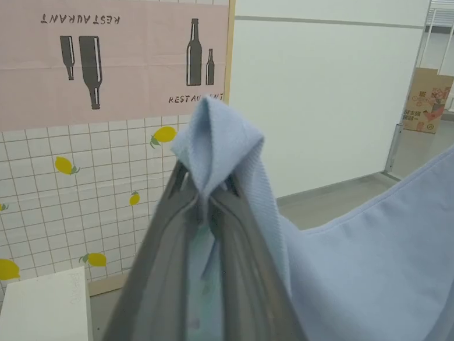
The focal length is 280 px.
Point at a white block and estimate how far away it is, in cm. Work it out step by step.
Pixel: (44, 314)
Opposite edges: (1, 310), (90, 310)
Size in pixels = 90 - 1 = 89 px
Actual size ~ 24.4 cm
Distance = focal length * actual size / size in pixels = 280 * 24.4 / 89 = 76.8 cm
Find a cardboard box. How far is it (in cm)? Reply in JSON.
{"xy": [426, 101], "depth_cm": 230.9}
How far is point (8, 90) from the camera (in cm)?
64.7
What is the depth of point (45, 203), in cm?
77.4
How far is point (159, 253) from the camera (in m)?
0.065
